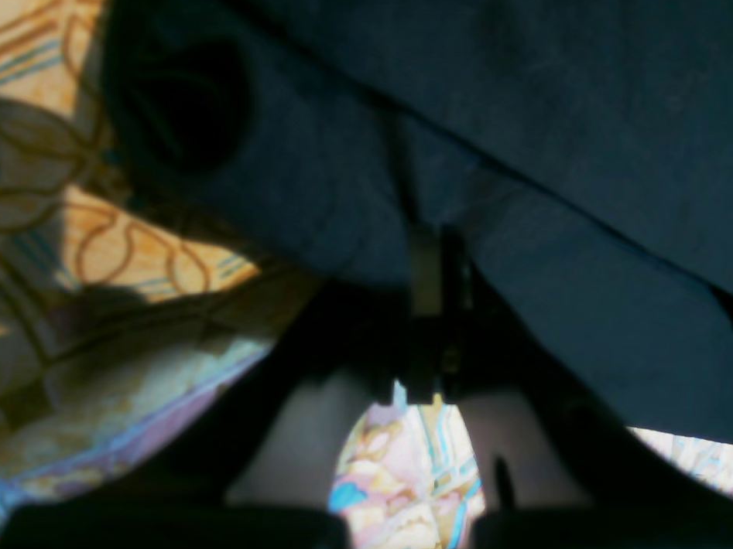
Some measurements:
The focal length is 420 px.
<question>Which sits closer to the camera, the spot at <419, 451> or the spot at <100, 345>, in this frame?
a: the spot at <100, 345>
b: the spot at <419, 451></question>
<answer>a</answer>
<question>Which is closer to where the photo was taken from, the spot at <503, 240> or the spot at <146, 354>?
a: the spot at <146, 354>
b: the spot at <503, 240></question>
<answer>a</answer>
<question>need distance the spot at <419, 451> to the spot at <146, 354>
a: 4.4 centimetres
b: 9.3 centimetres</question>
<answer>b</answer>
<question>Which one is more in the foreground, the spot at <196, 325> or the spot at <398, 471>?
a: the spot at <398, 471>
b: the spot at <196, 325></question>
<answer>b</answer>
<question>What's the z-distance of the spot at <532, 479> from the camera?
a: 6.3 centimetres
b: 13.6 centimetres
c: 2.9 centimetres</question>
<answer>a</answer>
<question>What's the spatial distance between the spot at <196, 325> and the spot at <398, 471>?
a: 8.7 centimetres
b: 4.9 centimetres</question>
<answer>a</answer>
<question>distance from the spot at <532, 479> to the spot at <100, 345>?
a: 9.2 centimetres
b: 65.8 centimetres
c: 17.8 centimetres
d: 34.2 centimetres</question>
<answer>a</answer>
